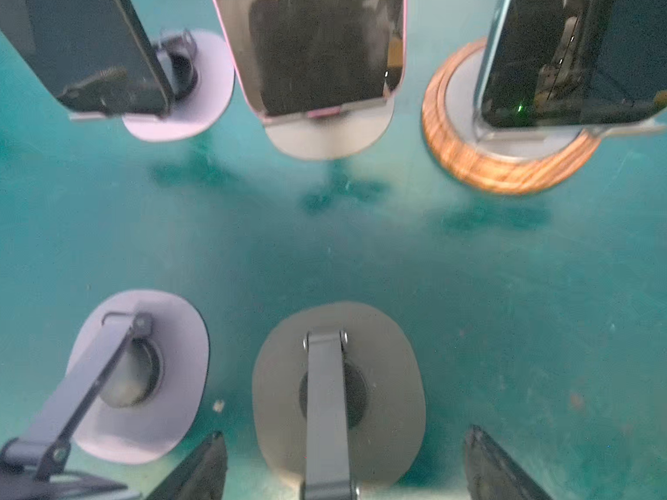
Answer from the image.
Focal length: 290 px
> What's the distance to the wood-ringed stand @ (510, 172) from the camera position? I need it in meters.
Approx. 0.144 meters.
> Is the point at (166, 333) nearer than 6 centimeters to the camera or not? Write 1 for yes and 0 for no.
0
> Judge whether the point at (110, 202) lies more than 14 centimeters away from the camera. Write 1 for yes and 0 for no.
1
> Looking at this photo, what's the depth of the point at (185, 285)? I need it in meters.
Approx. 0.165 meters.
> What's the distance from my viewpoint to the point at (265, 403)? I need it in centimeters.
Approx. 13.8 centimeters.
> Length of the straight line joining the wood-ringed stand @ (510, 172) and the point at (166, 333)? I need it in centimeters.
Approx. 19.3 centimeters.
